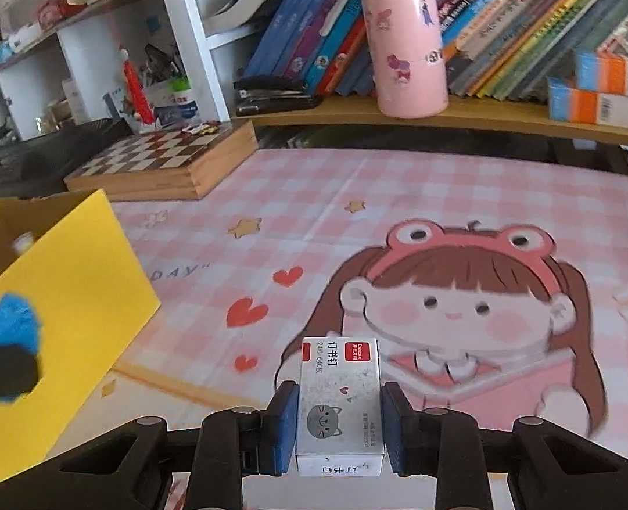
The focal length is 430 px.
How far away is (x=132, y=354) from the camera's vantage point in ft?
1.03

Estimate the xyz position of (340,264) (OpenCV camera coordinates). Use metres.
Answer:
(0.021, 0.007, 0.350)

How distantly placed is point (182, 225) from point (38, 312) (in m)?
0.23

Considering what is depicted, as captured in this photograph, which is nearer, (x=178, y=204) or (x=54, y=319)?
(x=54, y=319)

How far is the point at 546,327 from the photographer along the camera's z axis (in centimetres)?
25.1

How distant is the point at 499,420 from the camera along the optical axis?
0.687 feet

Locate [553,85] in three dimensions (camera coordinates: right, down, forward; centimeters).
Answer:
(26.3, -19.6, 40.5)

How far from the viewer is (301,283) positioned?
0.34 m

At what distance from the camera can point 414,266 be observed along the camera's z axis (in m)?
0.33

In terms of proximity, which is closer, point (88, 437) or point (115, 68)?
point (88, 437)

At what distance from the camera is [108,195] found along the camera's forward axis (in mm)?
571

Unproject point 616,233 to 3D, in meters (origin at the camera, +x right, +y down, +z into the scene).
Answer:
(0.259, -0.023, 0.308)

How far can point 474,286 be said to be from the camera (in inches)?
11.71

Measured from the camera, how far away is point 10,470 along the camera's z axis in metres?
0.21

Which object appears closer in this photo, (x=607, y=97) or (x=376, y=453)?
(x=376, y=453)

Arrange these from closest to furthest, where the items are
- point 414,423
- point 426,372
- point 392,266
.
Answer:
point 414,423 → point 426,372 → point 392,266

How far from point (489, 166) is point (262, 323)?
29.6 centimetres

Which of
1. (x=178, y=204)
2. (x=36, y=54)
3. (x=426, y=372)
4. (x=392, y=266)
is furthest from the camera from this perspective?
(x=36, y=54)

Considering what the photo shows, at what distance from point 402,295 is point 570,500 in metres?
0.26

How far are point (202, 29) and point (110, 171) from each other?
235 mm

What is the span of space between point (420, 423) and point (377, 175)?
15.47 inches

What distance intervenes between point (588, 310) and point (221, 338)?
26.3 centimetres

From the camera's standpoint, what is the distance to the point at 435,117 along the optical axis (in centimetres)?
47.6
